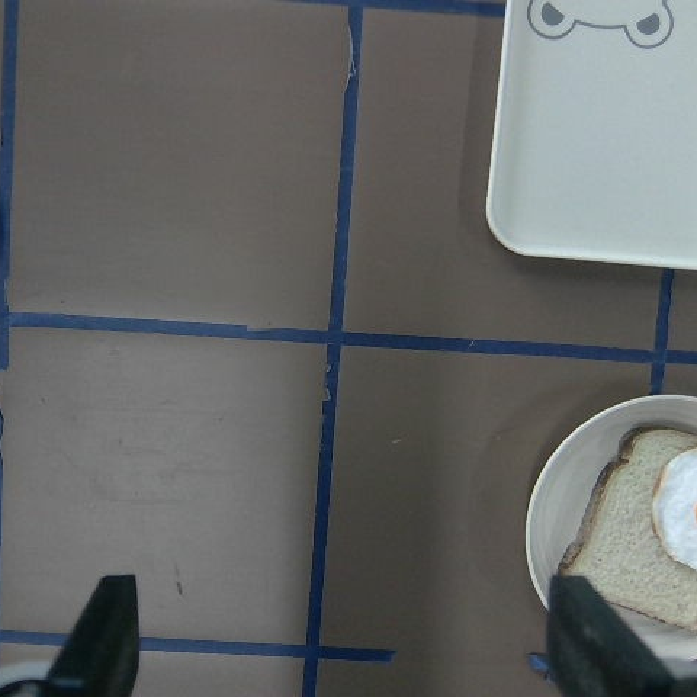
Question: which way to nudge the arm for the bread near (619, 552), left or right
Answer: right

Question: Tell me whether the jaws would still fall short of the bread near (619, 552) once pushed 19 centimetres along their axis. Answer yes or no.
Answer: yes

